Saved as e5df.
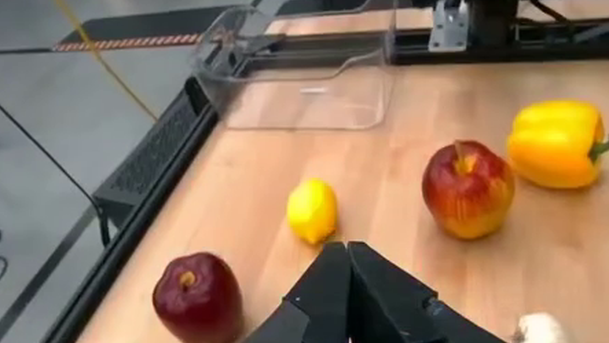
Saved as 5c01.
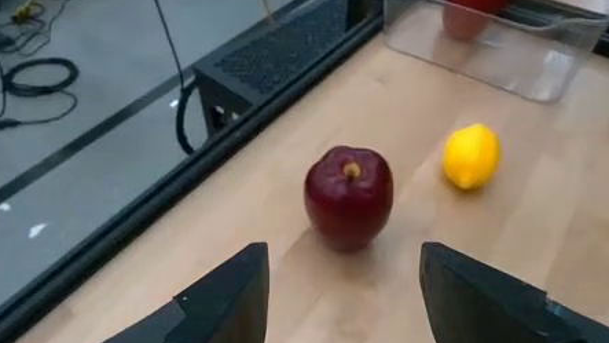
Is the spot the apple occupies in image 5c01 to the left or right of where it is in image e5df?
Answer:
left
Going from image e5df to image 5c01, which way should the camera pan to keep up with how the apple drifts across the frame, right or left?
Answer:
left
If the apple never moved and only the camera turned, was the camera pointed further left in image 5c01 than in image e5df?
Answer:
no
